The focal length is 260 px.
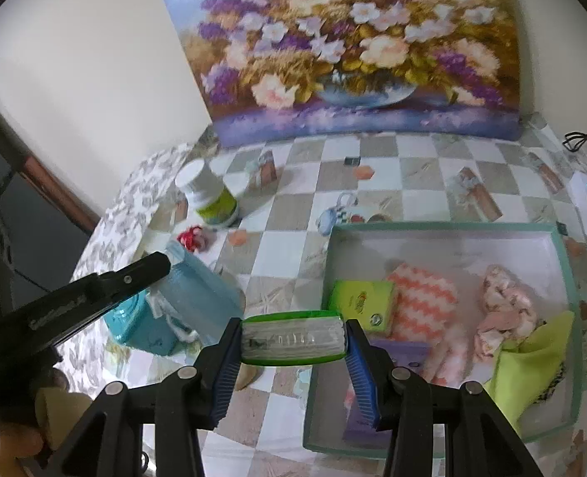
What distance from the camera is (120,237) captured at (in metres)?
0.49

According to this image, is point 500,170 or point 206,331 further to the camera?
point 500,170

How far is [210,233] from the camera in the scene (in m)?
0.39

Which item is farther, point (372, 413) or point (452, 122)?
point (452, 122)

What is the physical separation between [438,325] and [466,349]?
4.7cm

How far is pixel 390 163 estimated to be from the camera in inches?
13.93

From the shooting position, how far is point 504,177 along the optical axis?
27.6 centimetres

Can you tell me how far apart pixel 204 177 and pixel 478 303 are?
35.9 cm

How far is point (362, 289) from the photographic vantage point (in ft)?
0.75

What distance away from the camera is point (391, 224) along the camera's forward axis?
267 millimetres

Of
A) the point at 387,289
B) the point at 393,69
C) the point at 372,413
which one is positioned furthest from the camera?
the point at 393,69

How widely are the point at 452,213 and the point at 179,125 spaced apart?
0.67 metres

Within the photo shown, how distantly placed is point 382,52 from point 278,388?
48.2 cm

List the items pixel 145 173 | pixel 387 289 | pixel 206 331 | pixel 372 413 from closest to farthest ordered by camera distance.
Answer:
pixel 372 413, pixel 206 331, pixel 387 289, pixel 145 173

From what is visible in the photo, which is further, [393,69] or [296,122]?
[296,122]

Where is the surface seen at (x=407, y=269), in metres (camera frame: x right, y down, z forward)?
(0.109, 0.028, 0.227)

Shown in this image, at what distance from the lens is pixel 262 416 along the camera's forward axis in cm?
21.7

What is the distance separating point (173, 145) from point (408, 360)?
29.94 inches

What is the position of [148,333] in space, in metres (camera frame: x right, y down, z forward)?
(-0.168, 0.107, 0.248)

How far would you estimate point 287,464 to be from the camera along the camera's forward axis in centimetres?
17.8

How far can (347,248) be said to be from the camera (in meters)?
0.30

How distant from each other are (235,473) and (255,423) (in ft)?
0.22

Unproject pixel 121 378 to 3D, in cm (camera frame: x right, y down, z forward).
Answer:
(-26.8, 21.2, 28.5)
